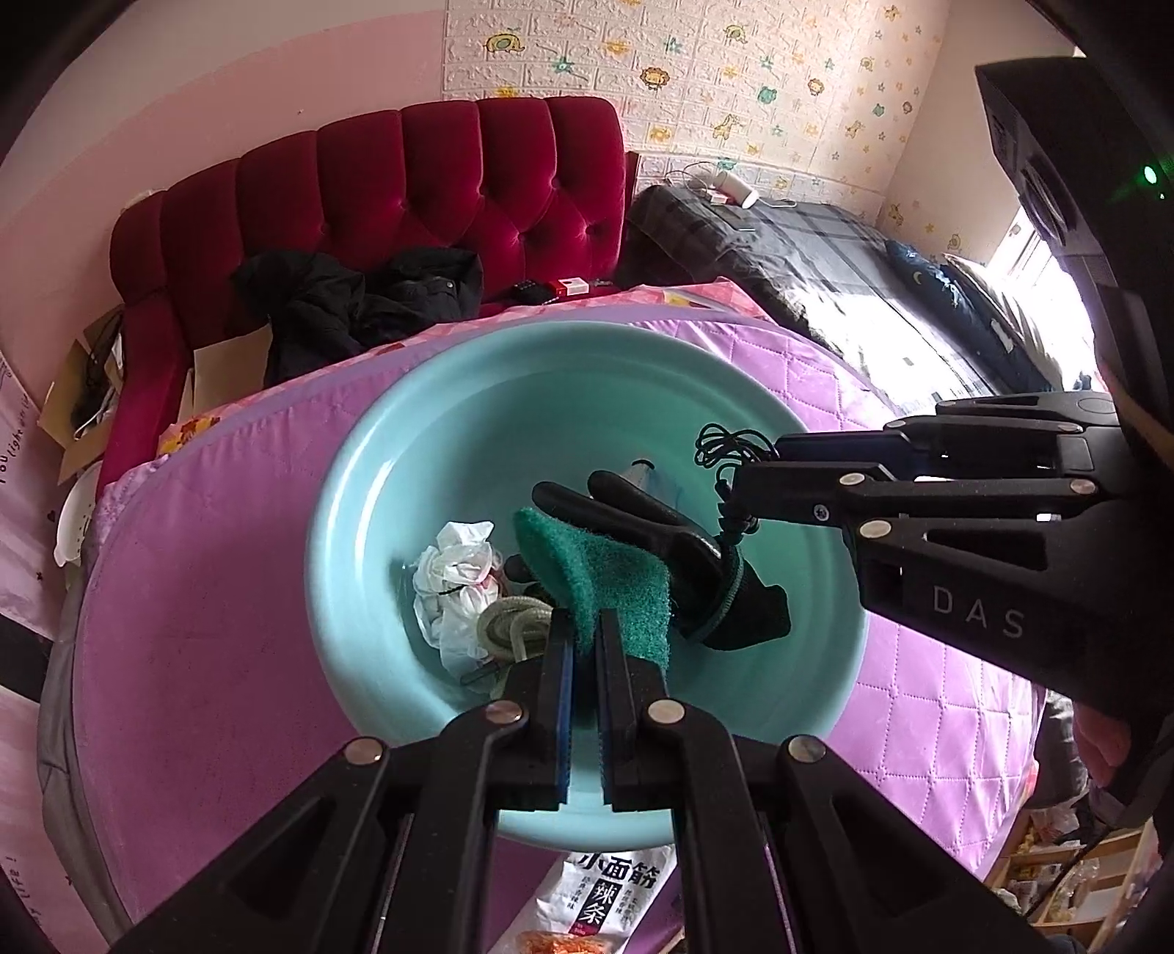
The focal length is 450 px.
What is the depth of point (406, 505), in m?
0.233
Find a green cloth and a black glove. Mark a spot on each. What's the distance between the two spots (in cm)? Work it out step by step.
Green cloth: pixel (588, 571), depth ≈ 13.1 cm
Black glove: pixel (723, 607), depth ≈ 20.7 cm
Offset in the image plane ≈ 7.3 cm
Depth offset = 20.7 − 13.1 = 7.6 cm
Distance = √(offset in the image plane² + depth offset²) = √(7.3² + 7.6²) = 10.5 cm
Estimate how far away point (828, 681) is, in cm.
16.8
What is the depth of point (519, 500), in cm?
29.2
